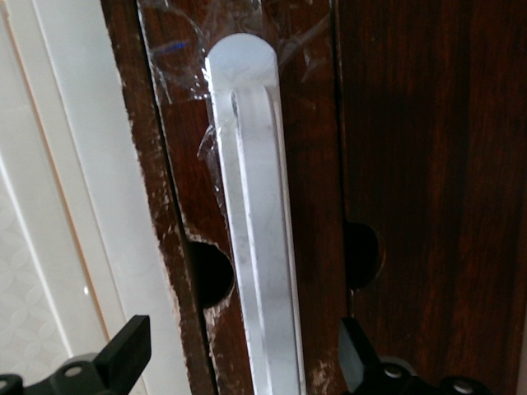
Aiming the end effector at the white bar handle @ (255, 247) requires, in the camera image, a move up.
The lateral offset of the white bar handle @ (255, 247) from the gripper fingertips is 0.3 in right.
